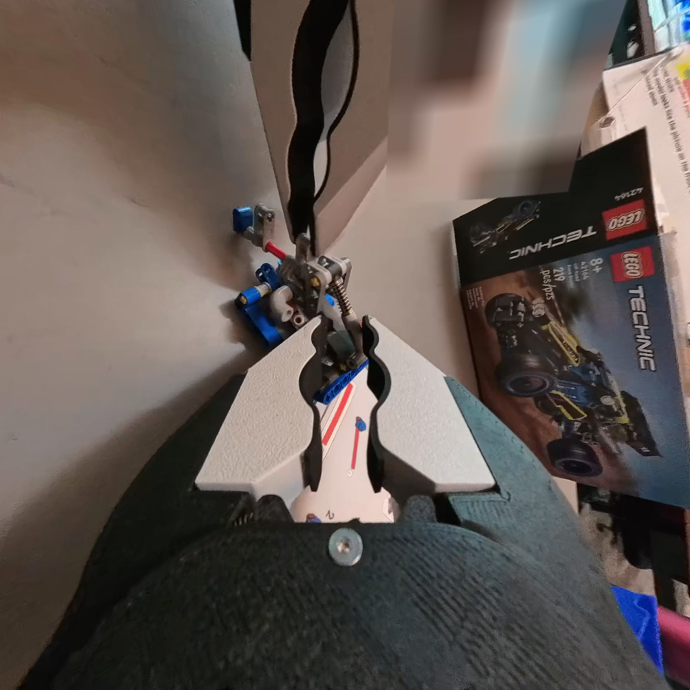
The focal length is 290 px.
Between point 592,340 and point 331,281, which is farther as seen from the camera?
point 592,340

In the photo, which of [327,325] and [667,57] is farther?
[667,57]

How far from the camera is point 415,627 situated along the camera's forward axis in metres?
0.041

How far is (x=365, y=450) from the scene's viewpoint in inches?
7.57

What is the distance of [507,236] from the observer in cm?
25.6

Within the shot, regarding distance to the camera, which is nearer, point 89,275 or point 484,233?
point 89,275

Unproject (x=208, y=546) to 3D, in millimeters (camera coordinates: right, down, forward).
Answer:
(-23, 34, 49)

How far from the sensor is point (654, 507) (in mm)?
1226

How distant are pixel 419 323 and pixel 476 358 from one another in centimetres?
8.7

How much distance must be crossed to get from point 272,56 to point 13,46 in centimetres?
11.6

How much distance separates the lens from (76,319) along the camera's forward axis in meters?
0.123

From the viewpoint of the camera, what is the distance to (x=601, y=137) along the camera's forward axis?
0.935ft

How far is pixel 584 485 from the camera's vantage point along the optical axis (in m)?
1.645

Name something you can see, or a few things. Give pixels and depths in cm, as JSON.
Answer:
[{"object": "toy box", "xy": [582, 354], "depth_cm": 22.9}, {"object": "metal spring", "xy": [343, 295], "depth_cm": 14.3}, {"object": "printed instruction sheet", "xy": [343, 429], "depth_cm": 18.3}]

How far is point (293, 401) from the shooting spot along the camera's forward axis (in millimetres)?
84

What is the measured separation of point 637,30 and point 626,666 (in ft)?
7.537

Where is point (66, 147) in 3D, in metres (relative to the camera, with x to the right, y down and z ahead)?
(-0.120, -0.085, 0.125)
